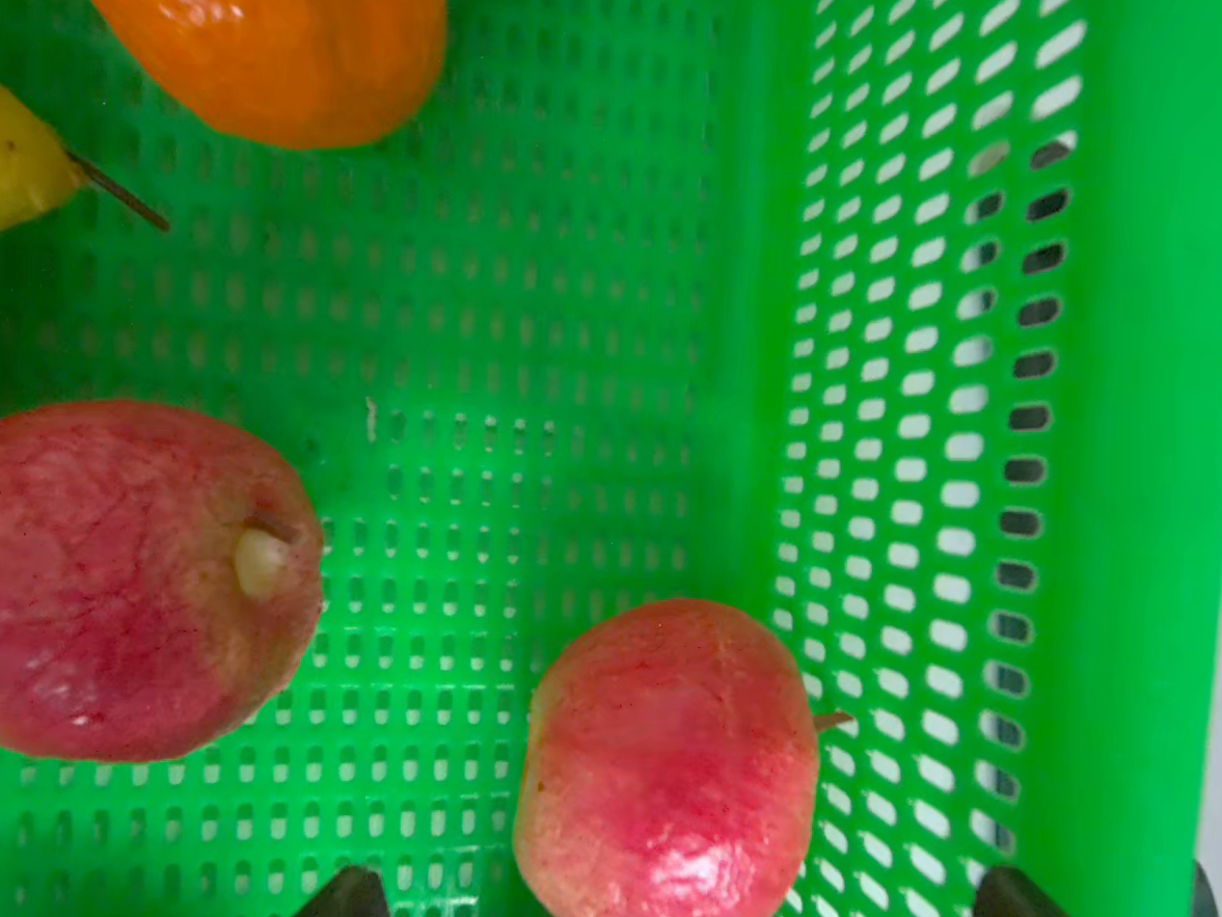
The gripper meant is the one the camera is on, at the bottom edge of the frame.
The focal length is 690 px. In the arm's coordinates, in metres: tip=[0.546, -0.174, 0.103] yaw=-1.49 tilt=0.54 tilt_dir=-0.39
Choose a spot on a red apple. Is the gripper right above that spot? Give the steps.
Red apple: at (666, 786)
Going straight down, the gripper lands at: (643, 841)
Gap right in the picture ≈ 0.005 m
Gap up in the picture ≈ 0.008 m
Picture right, in the arm's axes = (cos(yaw), sin(yaw)) = (cos(-1.49), sin(-1.49)) = (0.081, -0.997)
Picture up, in the arm's axes = (-sin(yaw), cos(yaw)) = (0.997, 0.081)
Move = gap right · picture right + gap up · picture up = 0.005 · (0.081, -0.997) + 0.008 · (0.997, 0.081) = (0.008, -0.004) m
New position = tip + move = (0.546, -0.174) + (0.008, -0.004) = (0.554, -0.178) m
Distance to move = √(0.008² + (-0.004)²) = 0.009 m
Lined up (within 0.02 m)? 0.009 < 0.02, so yes
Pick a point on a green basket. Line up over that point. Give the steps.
Green basket: at (930, 322)
Going straight down, the gripper lands at: (643, 841)
Gap right in the picture ≈ 0.049 m
Gap up in the picture ≈ 0.081 m
Picture right, in the arm's axes = (cos(yaw), sin(yaw)) = (cos(-1.49), sin(-1.49)) = (0.081, -0.997)
Picture up, in the arm's axes = (-sin(yaw), cos(yaw)) = (0.997, 0.081)
Move = gap right · picture right + gap up · picture up = 0.049 · (0.081, -0.997) + 0.081 · (0.997, 0.081) = (0.085, -0.042) m
New position = tip + move = (0.546, -0.174) + (0.085, -0.042) = (0.631, -0.216) m
Distance to move = √(0.085² + (-0.042)²) = 0.095 m
Lined up to begin with (within 0.02 m)? 0.095 ≥ 0.02, so no
